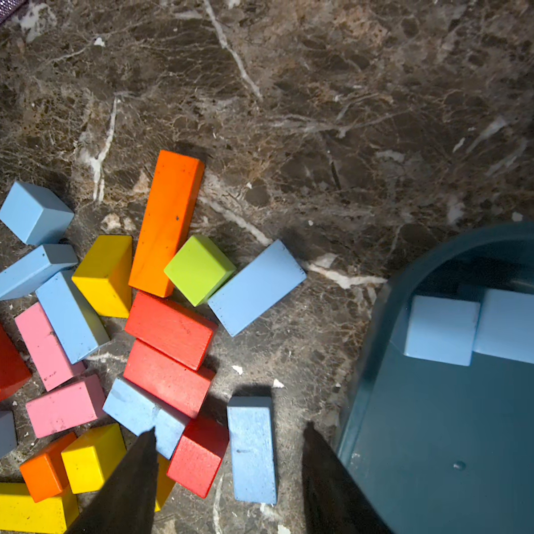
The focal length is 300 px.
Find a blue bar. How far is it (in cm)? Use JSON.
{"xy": [252, 448], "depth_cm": 19.5}
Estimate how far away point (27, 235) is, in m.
0.21
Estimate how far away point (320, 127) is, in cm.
18.7
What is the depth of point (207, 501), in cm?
22.1
